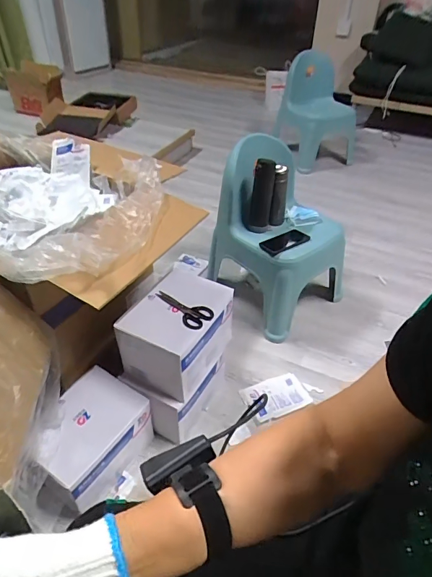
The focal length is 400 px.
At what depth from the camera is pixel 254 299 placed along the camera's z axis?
5.477ft

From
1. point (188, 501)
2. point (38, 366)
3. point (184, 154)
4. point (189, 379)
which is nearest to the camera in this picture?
point (188, 501)

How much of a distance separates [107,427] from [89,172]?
2.238ft

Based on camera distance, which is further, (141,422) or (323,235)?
(323,235)

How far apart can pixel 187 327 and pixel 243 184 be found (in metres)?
0.714

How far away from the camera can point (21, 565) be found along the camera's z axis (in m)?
0.281

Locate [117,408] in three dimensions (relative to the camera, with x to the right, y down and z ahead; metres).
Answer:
(-0.252, 0.306, 1.031)

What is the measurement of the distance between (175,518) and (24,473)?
660mm

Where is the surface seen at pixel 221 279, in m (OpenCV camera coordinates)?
(0.023, -0.038, 1.710)

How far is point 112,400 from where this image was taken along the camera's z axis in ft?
3.398

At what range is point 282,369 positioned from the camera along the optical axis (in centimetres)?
134.7

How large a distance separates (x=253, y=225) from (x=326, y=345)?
0.511 meters

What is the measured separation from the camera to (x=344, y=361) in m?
1.396

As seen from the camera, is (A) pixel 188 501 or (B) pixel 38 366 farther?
(B) pixel 38 366

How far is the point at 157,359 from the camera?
100.3 centimetres

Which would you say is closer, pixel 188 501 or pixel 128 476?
pixel 188 501

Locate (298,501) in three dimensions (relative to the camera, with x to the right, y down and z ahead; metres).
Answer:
(0.069, 0.178, 0.338)

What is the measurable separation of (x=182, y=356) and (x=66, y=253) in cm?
34.5

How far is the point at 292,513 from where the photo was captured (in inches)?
13.20

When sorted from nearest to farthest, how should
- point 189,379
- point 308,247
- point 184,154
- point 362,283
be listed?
point 189,379
point 308,247
point 362,283
point 184,154

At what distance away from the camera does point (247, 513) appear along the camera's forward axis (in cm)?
32.8

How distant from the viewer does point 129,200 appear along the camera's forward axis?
1035 mm

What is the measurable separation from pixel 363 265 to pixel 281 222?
547 millimetres
